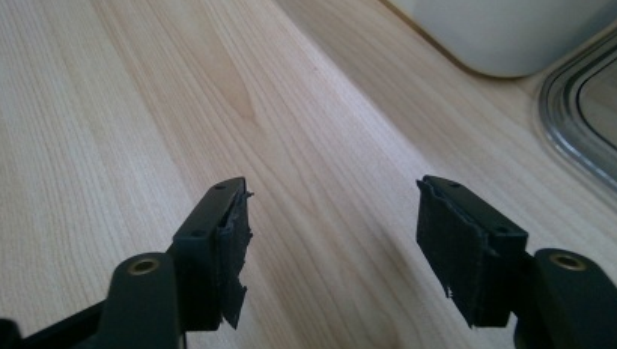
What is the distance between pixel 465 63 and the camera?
0.476 feet

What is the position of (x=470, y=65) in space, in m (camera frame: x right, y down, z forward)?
(0.071, -0.048, 0.143)

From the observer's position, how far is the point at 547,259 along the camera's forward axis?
0.206 ft

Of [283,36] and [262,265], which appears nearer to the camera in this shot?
[262,265]

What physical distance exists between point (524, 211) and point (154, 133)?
0.511 feet

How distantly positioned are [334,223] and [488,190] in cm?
6.1

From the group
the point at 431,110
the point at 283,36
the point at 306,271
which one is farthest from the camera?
the point at 283,36

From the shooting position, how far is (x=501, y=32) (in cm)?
12.1

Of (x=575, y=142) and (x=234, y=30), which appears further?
(x=234, y=30)

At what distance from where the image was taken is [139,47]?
17.1cm

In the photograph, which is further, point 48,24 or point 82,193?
point 48,24

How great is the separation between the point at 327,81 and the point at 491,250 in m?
0.108

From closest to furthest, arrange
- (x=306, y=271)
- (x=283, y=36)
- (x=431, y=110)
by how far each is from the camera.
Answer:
(x=306, y=271)
(x=431, y=110)
(x=283, y=36)

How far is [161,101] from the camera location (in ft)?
0.506

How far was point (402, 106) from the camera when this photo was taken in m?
0.145

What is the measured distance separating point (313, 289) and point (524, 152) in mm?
100

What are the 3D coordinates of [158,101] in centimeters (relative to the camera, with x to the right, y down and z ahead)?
(-7.1, -3.5, 15.4)

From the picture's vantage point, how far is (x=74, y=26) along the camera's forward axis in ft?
0.597

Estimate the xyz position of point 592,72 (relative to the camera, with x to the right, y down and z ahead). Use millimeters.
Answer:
(120, -43, 138)

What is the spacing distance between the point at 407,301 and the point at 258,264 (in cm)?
5.4

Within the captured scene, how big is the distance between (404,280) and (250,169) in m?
0.073

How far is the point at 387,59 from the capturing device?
6.17 inches

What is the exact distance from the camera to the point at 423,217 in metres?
0.093
